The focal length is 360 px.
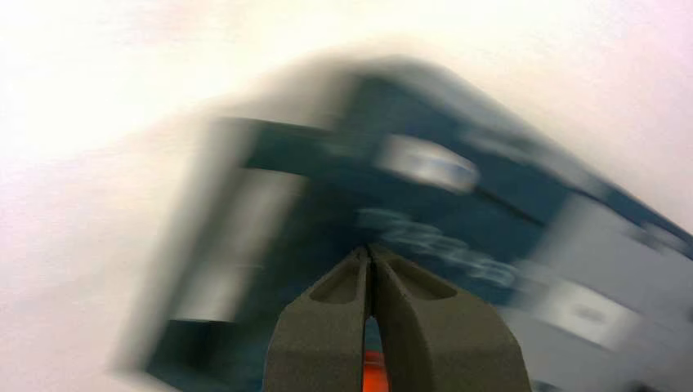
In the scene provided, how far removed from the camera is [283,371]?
6.9 cm

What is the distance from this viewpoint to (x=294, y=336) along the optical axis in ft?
0.24

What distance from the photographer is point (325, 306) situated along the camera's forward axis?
0.08 metres

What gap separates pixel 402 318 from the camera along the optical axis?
0.289 feet

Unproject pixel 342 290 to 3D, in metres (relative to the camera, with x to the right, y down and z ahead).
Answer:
(-0.001, 0.025, 0.095)

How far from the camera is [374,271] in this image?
118mm

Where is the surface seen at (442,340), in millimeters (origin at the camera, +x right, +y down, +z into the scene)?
(20, 29, 71)

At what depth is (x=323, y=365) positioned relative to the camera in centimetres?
6.9

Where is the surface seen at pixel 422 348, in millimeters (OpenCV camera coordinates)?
(16, 31, 72)

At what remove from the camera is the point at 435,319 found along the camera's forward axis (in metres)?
0.08

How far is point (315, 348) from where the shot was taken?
7.1 centimetres

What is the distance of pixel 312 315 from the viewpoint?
8.0cm
